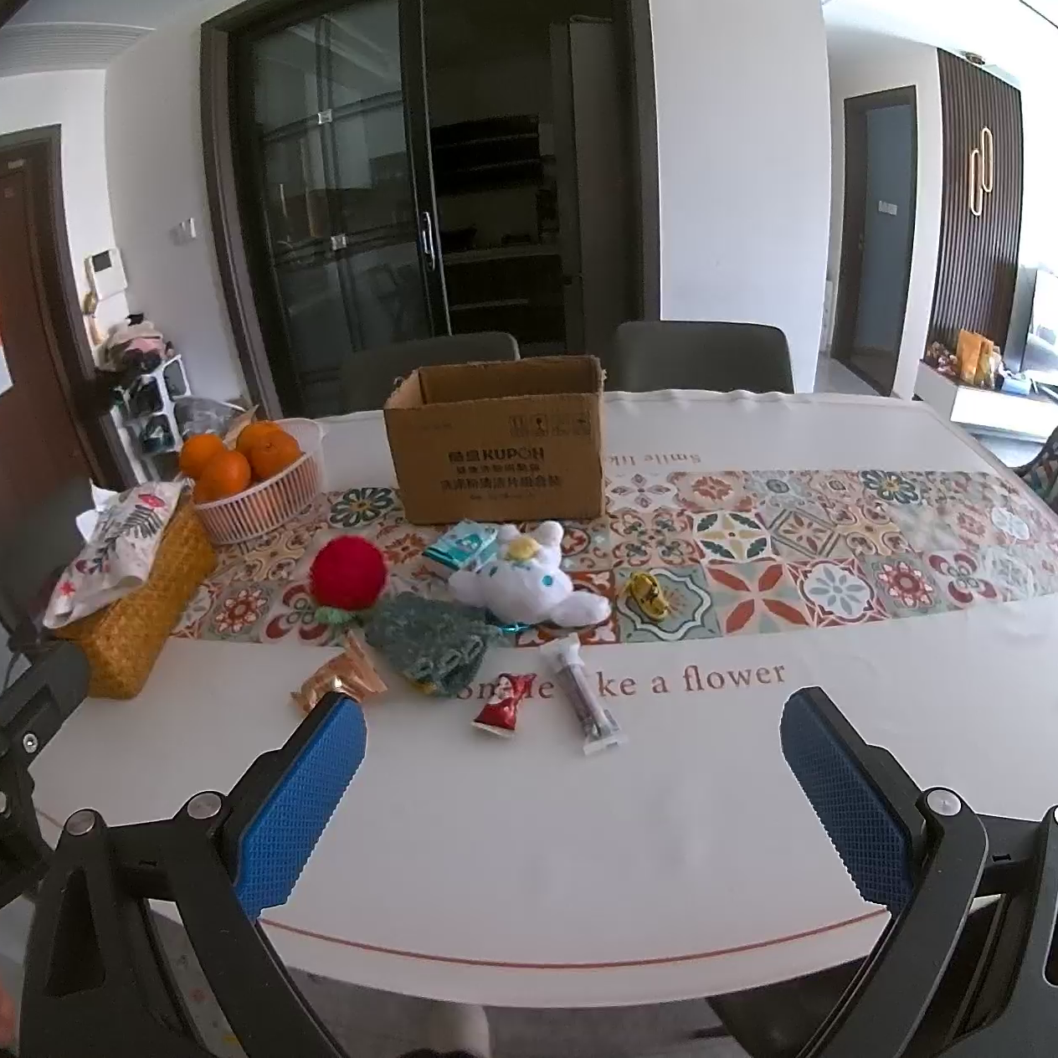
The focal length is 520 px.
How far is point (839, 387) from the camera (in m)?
2.973
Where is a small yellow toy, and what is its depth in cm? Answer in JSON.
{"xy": [640, 588], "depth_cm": 47.3}
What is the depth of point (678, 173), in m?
1.271
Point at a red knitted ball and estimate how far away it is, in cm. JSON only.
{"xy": [347, 576], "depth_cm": 44.3}
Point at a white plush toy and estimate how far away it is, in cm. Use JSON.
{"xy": [524, 588], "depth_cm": 43.4}
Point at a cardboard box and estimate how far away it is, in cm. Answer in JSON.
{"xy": [487, 439], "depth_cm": 52.3}
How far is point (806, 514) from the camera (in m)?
0.580
